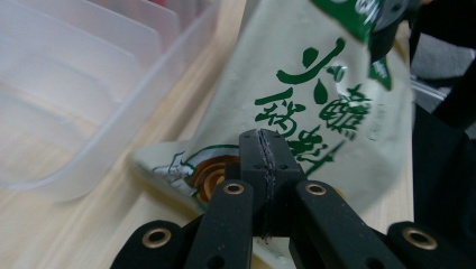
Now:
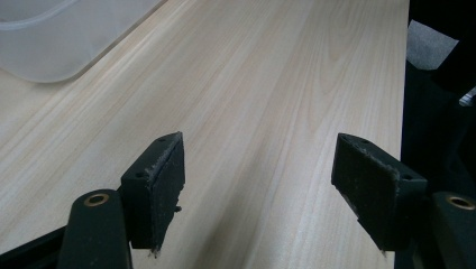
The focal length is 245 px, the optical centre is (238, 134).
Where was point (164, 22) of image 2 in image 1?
[174, 110]
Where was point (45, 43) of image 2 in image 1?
[68, 180]
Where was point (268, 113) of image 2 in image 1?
hidden
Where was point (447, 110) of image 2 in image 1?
[459, 154]
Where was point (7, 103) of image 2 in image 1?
[32, 223]
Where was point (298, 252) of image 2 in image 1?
out of view
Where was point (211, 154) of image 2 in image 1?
hidden
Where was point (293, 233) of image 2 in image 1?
out of view
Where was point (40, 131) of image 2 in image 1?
[65, 251]
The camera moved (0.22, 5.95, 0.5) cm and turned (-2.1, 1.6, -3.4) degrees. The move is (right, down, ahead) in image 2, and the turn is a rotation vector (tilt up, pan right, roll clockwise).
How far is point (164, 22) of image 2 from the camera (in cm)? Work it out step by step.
Same point in image 1: (174, 110)
Lens distortion: small
With the camera's turn undone = (174, 110) rotated by (2.1, -1.6, 3.4) degrees = (168, 97)
Disparity in y = 97 - 22 = 75 px
Pixels from centre = 97 - 134 = -37 px
Depth = (focal length * move down - pixels from centre * move ahead) / disparity = (245 * 5.95 - (-37) * 0.5) / 75 = (1457.75 - (-18.5)) / 75 = 1476.25 / 75 = 19.7 cm
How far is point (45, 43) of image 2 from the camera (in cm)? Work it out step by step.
Same point in image 1: (68, 180)
Lens distortion: small
With the camera's turn undone = (68, 180) rotated by (2.1, -1.6, 3.4) degrees = (56, 161)
Disparity in y = 161 - 43 = 118 px
Pixels from centre = 161 - 134 = 27 px
Depth = (focal length * move down - pixels from centre * move ahead) / disparity = (245 * 5.95 - 27 * 0.5) / 118 = (1457.75 - 13.5) / 118 = 1444.25 / 118 = 12.2 cm
